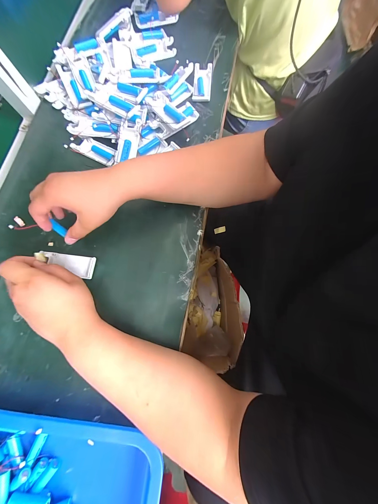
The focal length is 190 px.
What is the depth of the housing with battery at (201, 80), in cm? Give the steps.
Endpoints: (208, 63), (205, 101)
True span ≈ 8.5 cm
Span in the image = √((208 - 205)² + (101 - 63)²) = 38 px
Depth = focal length · true span / span in the image = 190 · 8.5 / 38 = 42.5 cm
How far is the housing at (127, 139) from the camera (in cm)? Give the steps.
Endpoints: (125, 120), (119, 162)
True span ≈ 8.6 cm
Span in the image = √((125 - 119)² + (162 - 120)²) = 42 px
Depth = focal length · true span / span in the image = 190 · 8.6 / 42 = 38.9 cm
